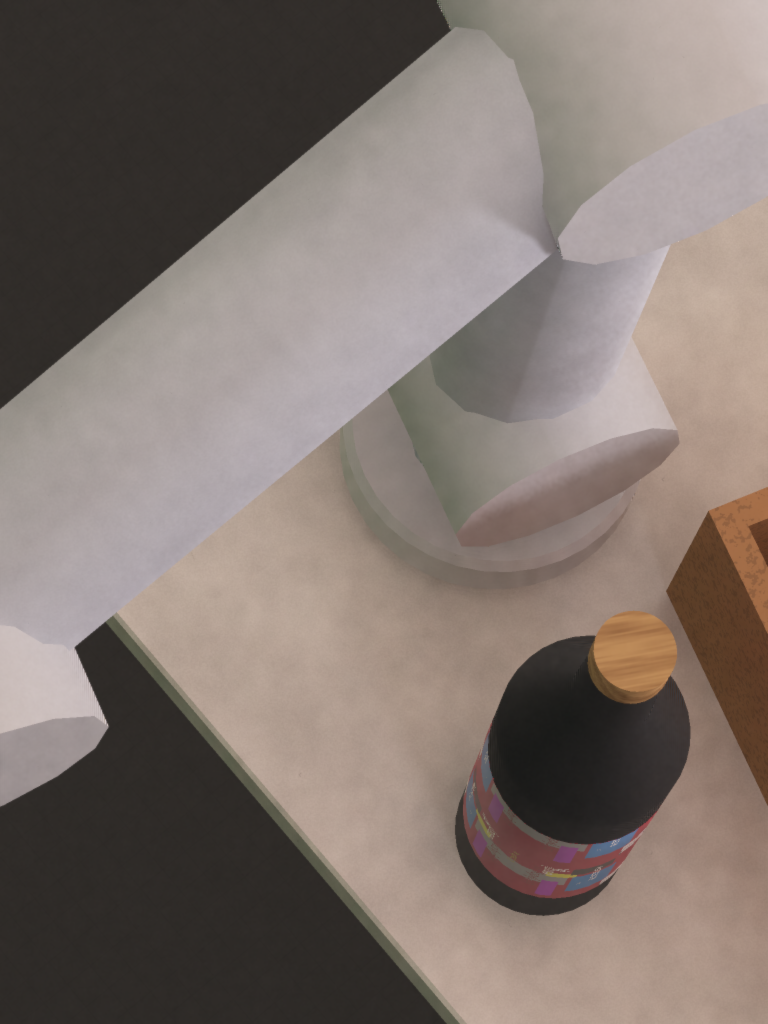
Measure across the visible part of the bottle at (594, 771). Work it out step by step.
Physical span: about 7.4 cm
Endpoints: (498, 707), (655, 812)
Span in pixels = sqrt((655 - 498)^2 + (812 - 707)^2) = 189 px
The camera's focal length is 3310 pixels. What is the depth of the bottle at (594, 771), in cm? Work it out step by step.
Depth = focal length * physical span / span in pixels = 3310 * 7.4 / 189 = 129.6 cm
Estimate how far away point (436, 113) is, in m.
1.09
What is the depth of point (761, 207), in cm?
156.5
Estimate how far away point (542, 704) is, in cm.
125.7
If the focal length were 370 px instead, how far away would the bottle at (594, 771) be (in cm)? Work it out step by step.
Depth = focal length * physical span / span in pixels = 370 * 7.4 / 189 = 14.5 cm
